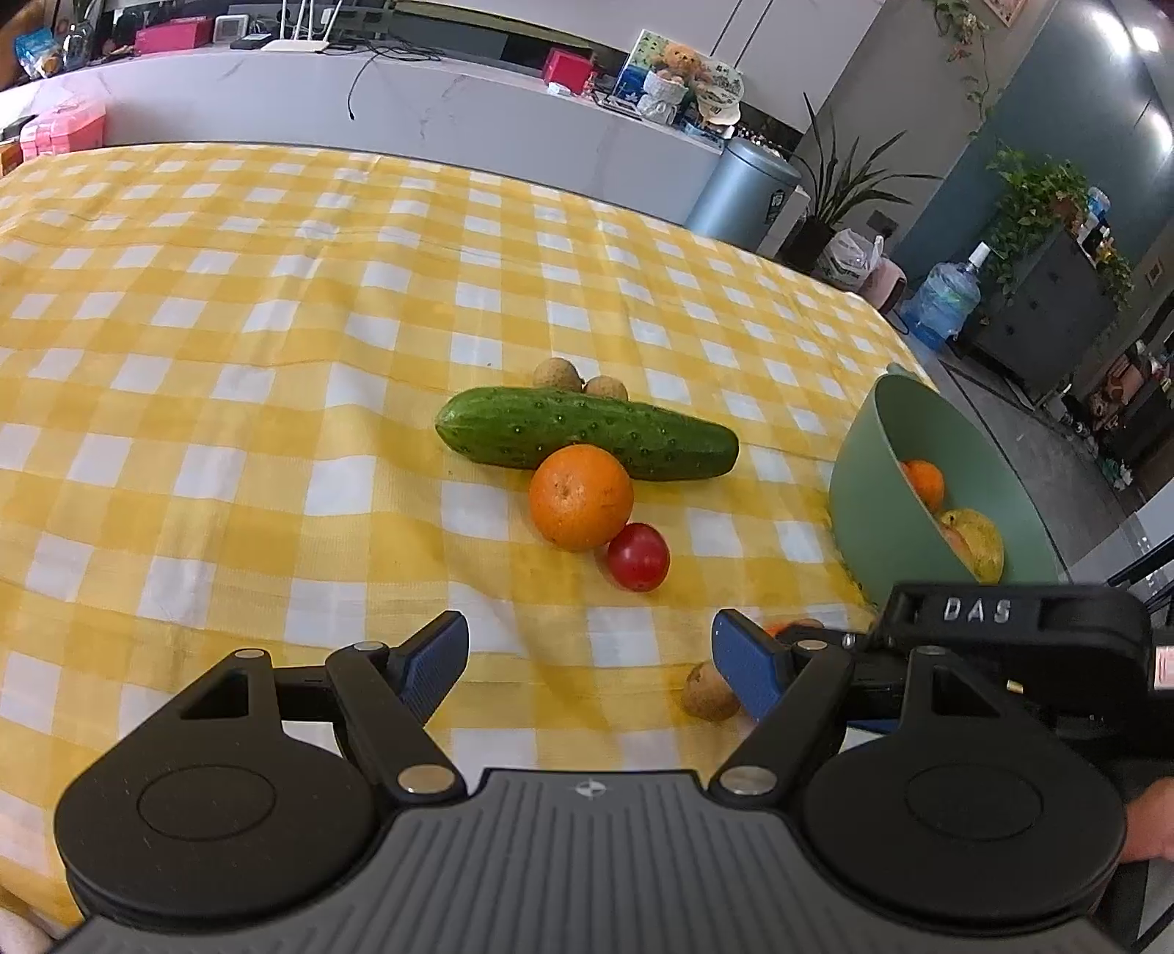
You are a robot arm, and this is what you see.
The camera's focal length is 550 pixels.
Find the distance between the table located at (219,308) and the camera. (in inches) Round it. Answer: roughly 10 inches
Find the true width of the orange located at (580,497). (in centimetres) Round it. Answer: roughly 4 centimetres
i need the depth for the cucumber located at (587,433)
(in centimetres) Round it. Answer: roughly 24 centimetres
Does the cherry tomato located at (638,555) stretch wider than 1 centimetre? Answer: yes
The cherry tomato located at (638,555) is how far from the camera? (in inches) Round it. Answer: roughly 9 inches
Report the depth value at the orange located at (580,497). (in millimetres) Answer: roughly 216 millimetres
